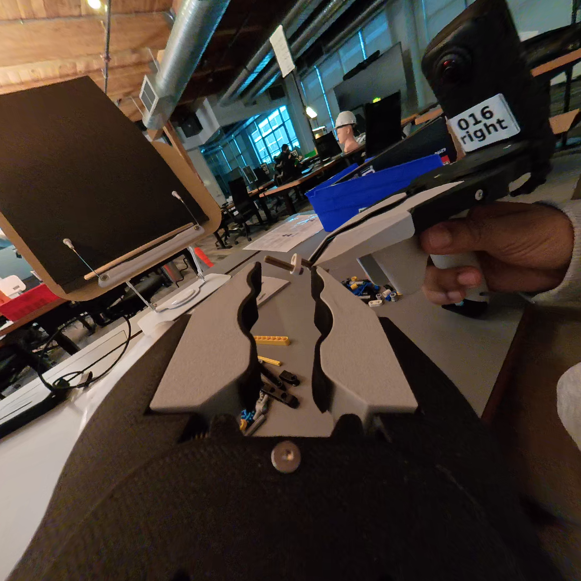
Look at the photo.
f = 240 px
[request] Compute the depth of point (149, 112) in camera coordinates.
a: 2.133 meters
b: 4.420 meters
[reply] b: 4.420 meters
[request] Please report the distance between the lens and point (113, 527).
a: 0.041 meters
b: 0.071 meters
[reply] a: 0.041 meters
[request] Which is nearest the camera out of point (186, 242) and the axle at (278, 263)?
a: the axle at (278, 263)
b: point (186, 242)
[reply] a: the axle at (278, 263)
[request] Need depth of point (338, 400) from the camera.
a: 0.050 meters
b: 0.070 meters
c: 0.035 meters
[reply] b: 0.070 meters
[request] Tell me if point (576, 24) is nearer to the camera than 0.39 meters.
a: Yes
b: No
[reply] b: No
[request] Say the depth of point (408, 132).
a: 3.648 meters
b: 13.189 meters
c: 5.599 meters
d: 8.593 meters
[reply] a: 3.648 meters
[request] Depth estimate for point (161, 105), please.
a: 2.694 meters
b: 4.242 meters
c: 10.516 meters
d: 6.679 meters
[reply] b: 4.242 meters
